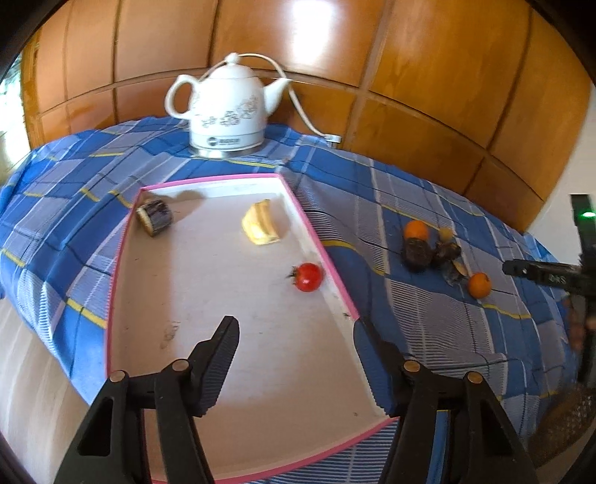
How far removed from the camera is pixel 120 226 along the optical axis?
224 mm

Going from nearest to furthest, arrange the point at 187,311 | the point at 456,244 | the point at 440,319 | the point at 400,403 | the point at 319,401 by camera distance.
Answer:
the point at 400,403 → the point at 319,401 → the point at 187,311 → the point at 440,319 → the point at 456,244

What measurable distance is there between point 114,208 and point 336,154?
1.433ft

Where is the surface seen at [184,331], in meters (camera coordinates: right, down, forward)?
(-0.090, 0.058, 0.162)

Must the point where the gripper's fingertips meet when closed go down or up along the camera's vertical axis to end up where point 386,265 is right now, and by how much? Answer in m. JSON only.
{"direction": "up", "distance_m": 0.028}

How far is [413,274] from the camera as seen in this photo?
0.26 m

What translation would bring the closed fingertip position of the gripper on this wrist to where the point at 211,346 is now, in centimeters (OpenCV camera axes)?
(-3.4, 0.1, -4.6)

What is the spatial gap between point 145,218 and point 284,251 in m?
0.16

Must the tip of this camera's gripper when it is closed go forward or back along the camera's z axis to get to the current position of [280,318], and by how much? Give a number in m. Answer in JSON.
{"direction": "forward", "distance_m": 0.057}

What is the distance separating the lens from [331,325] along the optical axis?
0.625ft

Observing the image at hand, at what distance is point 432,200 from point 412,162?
14.5cm

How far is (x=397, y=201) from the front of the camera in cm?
38.0

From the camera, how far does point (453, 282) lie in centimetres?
26.3

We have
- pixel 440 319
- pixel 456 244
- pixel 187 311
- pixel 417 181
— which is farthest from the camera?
pixel 417 181

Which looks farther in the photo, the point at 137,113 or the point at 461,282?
the point at 137,113

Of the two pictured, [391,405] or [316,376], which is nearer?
[391,405]

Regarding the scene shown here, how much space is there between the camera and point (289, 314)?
7.54 inches

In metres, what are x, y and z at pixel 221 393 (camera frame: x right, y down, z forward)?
(-0.054, 0.095, 0.137)

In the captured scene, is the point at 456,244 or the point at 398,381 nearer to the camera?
the point at 398,381

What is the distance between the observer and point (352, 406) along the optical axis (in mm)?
145

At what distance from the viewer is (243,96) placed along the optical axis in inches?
11.96

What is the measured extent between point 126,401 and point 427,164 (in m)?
0.68

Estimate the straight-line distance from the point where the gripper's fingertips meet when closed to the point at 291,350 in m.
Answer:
0.05

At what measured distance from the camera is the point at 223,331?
9.7 centimetres

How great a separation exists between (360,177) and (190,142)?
13.99 inches

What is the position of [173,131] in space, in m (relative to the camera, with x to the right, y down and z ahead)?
(-0.280, -0.292, 0.409)

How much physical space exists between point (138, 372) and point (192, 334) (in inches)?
2.26
